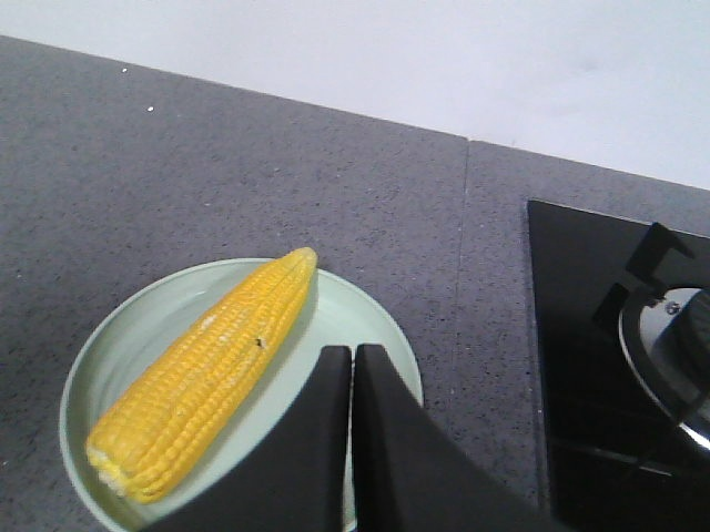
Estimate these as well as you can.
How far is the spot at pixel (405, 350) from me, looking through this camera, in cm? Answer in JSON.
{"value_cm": 34.5}
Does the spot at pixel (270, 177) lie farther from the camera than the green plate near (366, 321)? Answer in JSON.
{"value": true}
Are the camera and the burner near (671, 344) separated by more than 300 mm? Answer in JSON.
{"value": true}
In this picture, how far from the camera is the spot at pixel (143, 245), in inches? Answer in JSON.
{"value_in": 16.4}
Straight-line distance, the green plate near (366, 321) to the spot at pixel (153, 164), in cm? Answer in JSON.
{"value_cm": 25.9}
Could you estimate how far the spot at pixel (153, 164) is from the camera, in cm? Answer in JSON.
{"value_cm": 49.5}
